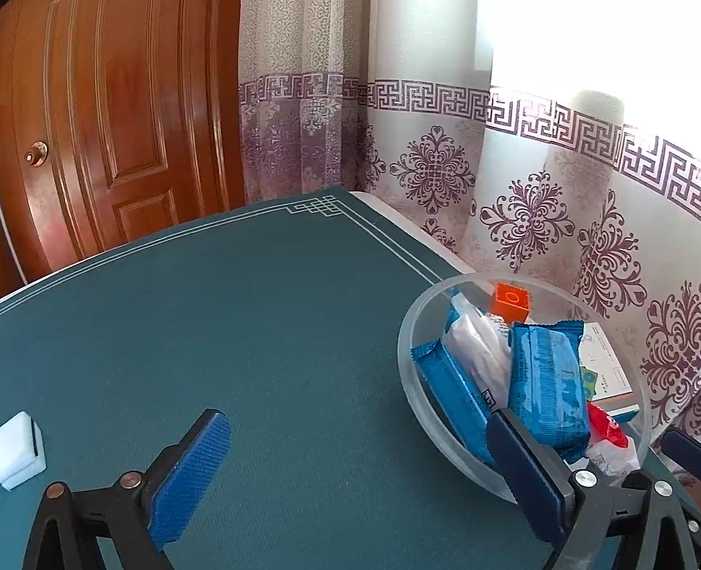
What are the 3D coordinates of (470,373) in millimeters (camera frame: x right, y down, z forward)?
(81, 58, 197)

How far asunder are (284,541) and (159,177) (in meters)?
0.928

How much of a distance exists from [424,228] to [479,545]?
0.468 metres

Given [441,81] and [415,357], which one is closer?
[415,357]

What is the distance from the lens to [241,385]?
8.57 inches

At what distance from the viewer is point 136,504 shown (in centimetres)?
5.1

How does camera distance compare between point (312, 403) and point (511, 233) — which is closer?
point (312, 403)

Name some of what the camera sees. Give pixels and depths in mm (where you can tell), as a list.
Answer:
- white block (17, 450)
- white tissue pack (482, 344): 197 mm
- blue packet (546, 380): 143 mm
- clear bowl (410, 370)
- green table (255, 344): 250 mm
- orange brick (511, 300): 247 mm

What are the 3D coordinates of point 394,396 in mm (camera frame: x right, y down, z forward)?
(31, 79, 215)

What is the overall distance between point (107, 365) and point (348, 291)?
24.3 cm

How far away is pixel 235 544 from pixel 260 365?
0.135 m

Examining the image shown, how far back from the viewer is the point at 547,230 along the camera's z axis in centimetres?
33.4

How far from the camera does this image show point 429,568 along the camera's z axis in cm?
11.6

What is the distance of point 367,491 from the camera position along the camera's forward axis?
15.8 cm

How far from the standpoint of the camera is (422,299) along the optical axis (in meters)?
0.249

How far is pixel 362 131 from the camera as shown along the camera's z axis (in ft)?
1.902

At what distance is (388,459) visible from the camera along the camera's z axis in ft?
0.575

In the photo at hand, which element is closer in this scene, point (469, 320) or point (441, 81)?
point (469, 320)
